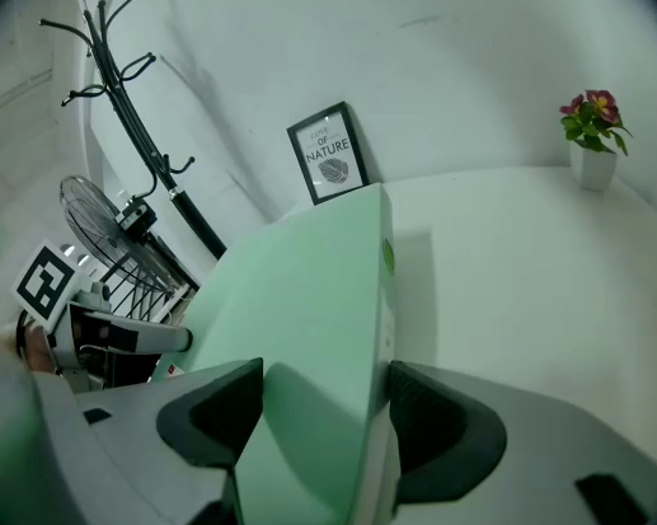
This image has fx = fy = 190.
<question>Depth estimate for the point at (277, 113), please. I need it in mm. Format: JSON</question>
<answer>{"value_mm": 410}</answer>
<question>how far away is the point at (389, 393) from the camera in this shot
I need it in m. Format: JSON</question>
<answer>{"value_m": 0.080}</answer>
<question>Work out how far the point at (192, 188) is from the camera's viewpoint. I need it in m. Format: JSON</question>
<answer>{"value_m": 0.742}</answer>
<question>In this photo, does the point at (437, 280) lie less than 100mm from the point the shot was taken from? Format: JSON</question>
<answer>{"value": false}</answer>
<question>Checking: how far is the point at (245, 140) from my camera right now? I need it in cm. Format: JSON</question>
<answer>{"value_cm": 49.3}</answer>
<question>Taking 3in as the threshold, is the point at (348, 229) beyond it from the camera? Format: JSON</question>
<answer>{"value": true}</answer>
